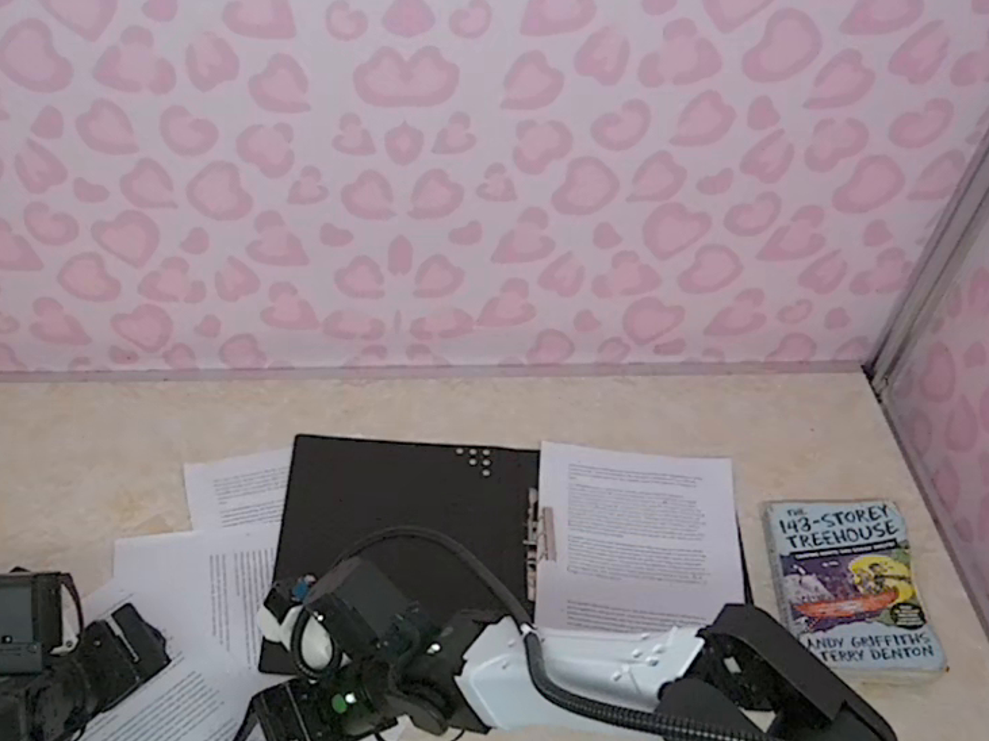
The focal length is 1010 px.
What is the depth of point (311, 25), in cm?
94.9
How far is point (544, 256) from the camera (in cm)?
114.1
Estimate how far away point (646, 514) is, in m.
1.090
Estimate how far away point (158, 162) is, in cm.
105.3
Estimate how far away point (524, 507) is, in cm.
109.6
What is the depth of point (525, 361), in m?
1.267
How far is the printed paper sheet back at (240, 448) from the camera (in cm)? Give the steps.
Endpoints: (191, 449), (290, 446)
Actual size ≈ 11.3 cm
Apparent size = √((290 - 191)² + (449 - 446)²) = 99 px
Distance = focal length · actual size / apparent size = 1010 · 11.3 / 99 = 115.3 cm
